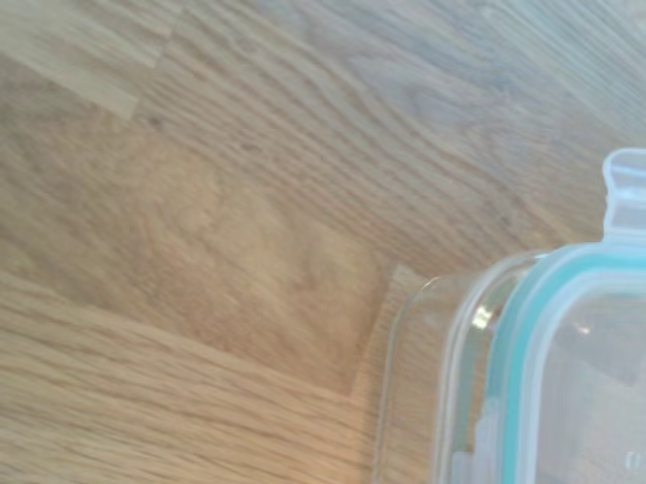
**Question:** Could you tell me how far apart point 297,53 and point 335,150 really are?
**Answer:** Roughly 3.3 centimeters.

**Question:** How far from the camera would you say point 335,150 is?
**Answer:** Roughly 20.0 centimeters.

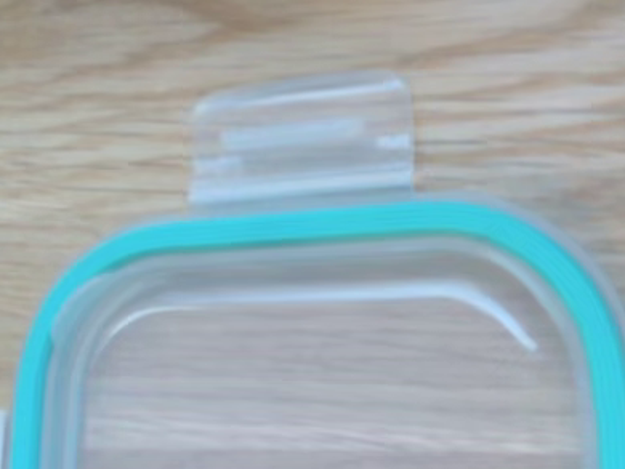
**Question:** Could you tell me how far apart point 228,335 and point 329,8 really are?
**Answer:** Roughly 7.4 centimeters.

**Question:** How far from the camera would you say point 409,384 is?
**Answer:** Roughly 18.7 centimeters.

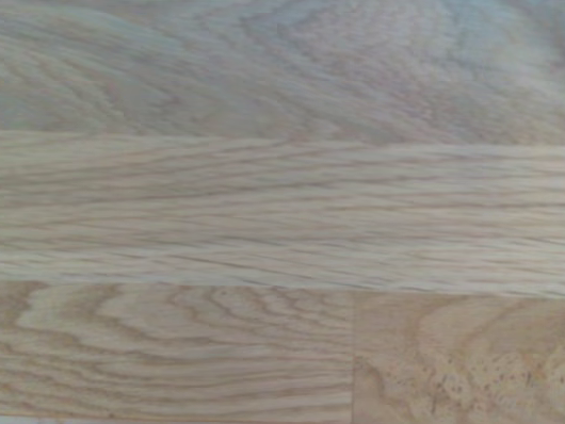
**Question:** Could you tell me how far apart point 117,412 and point 302,65 really are?
**Answer:** Roughly 13.2 centimeters.

**Question:** How far from the camera would you say point 117,412 is?
**Answer:** Roughly 21.4 centimeters.

